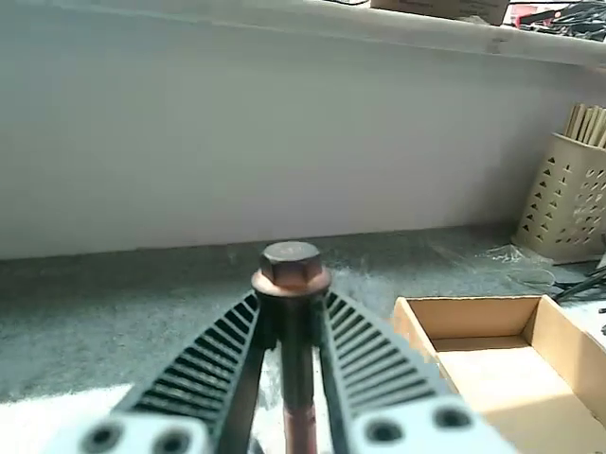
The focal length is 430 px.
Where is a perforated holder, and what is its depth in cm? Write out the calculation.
Location: (568, 202)
Opposite edges: (552, 259), (594, 147)
Apparent span = sqrt((594 - 552)^2 + (259 - 147)^2) = 120 px
True span ≈ 15.1 cm
Depth = focal length * true span / apparent span = 430 * 15.1 / 120 = 54.1 cm
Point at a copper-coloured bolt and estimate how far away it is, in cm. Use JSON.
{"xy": [291, 268], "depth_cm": 11.5}
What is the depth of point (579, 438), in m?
0.32
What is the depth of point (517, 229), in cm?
60.6
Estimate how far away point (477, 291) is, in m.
0.48
